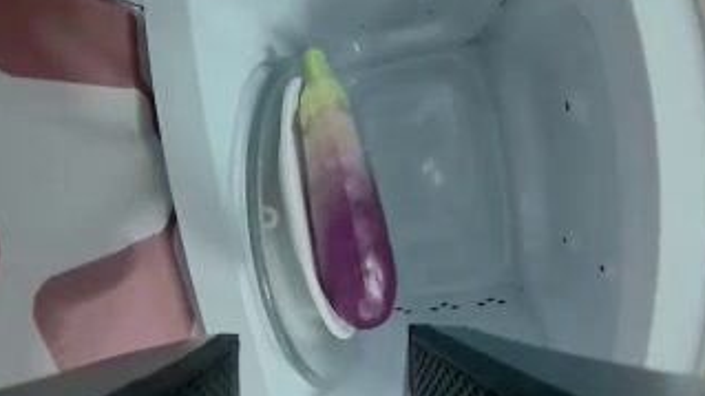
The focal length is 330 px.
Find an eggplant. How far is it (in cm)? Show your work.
Pixel: (352, 253)
Endpoints: (319, 52), (365, 327)
Size in pixels = √((365 − 319)² + (327 − 52)²) = 279 px
Actual size ≈ 16.1 cm
Depth = focal length × actual size ÷ size in pixels = 330 × 16.1 ÷ 279 = 19.0 cm
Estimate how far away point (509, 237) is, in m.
0.330
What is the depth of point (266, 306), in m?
0.160
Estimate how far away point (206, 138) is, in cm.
14.3
